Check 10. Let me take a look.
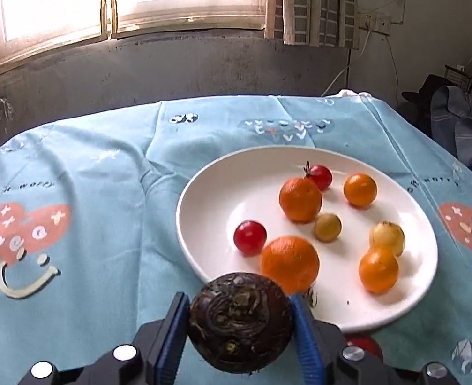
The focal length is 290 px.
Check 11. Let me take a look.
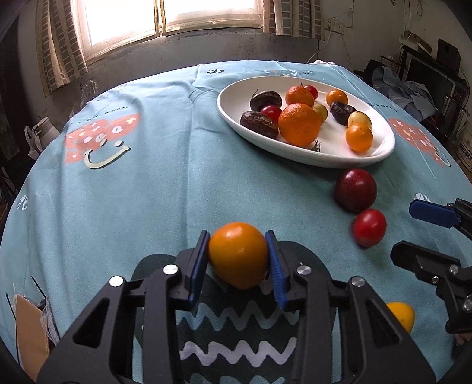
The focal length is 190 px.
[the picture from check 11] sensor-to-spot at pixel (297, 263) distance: 8.6 cm.
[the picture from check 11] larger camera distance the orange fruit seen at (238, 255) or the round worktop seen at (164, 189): The round worktop.
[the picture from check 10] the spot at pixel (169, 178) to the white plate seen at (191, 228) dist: 9.6 cm.
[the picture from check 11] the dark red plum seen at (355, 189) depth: 13.0 cm.
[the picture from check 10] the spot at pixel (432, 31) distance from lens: 99.6 cm.
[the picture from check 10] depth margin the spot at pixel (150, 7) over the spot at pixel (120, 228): 56.5 cm.
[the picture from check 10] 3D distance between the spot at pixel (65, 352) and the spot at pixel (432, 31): 164.3 cm.
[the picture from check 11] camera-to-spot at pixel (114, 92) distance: 42.1 cm.
